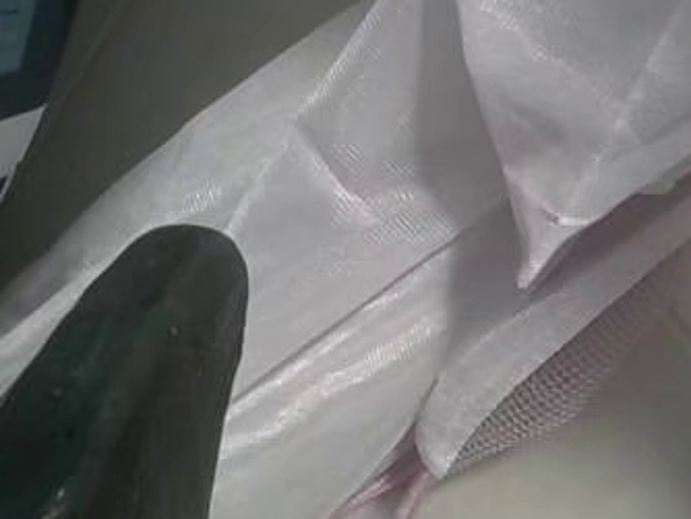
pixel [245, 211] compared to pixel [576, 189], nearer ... Pixel [576, 189].
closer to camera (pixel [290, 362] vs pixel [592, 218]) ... Pixel [592, 218].
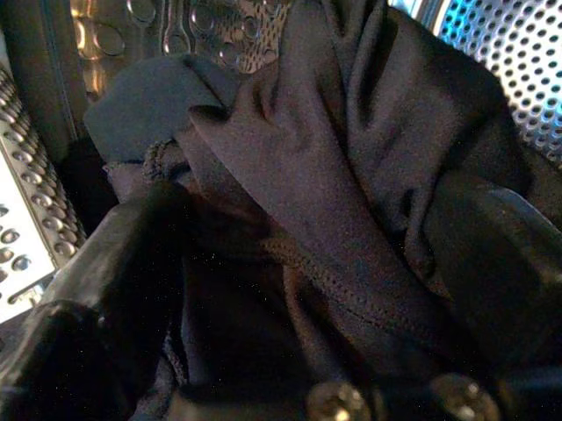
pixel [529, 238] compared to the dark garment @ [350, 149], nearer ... Pixel [529, 238].
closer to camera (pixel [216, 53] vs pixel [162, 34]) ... Pixel [162, 34].
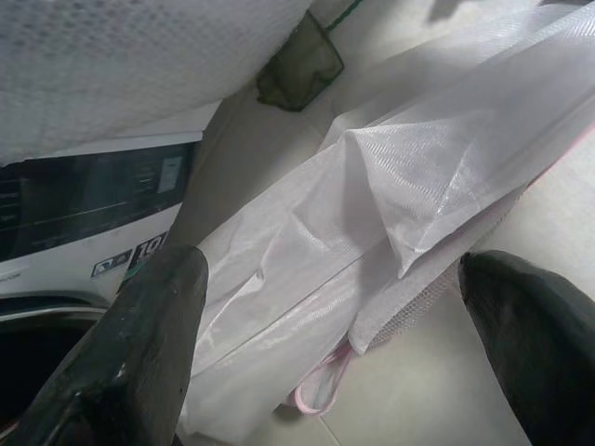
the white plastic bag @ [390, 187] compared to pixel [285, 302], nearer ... The white plastic bag @ [390, 187].
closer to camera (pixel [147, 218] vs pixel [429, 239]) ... Pixel [429, 239].
